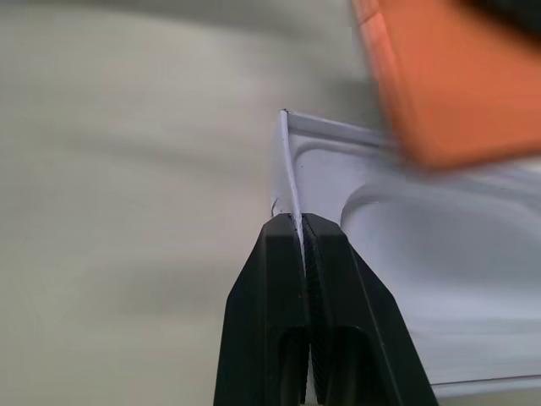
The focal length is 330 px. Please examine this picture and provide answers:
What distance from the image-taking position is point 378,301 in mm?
64

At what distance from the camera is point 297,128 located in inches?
4.80

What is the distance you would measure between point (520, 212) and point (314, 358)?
0.476 ft

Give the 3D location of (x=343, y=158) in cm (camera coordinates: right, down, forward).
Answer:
(2.9, -1.7, 12.6)

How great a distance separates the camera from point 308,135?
0.123 meters

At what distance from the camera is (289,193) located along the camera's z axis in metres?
0.101

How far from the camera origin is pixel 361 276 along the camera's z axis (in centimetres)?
6.8

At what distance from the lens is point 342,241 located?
76mm

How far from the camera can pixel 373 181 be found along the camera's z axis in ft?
0.415

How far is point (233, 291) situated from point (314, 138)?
2.96 inches

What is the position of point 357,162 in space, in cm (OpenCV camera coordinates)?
(3.5, -1.5, 12.7)

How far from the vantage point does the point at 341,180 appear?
12.2cm

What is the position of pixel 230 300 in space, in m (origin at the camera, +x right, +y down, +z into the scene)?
(-0.007, 0.019, 0.065)

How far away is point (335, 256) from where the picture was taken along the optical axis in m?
0.071
